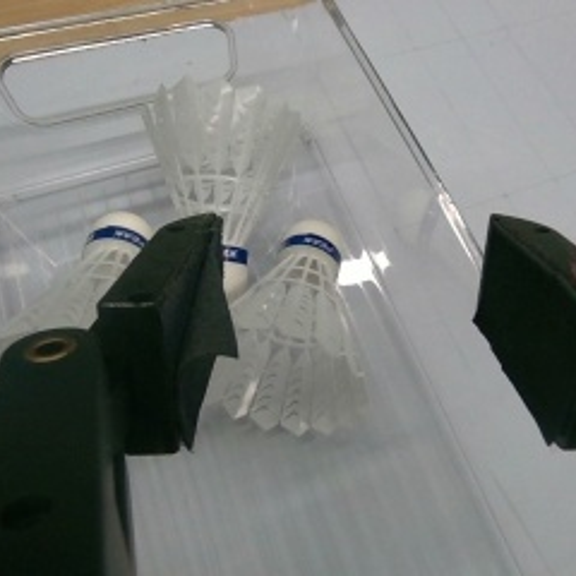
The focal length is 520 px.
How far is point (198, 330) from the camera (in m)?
0.09
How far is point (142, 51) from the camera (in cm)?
27.1
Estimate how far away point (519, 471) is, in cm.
20.4
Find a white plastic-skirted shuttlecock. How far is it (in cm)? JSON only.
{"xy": [294, 382], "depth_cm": 19.3}
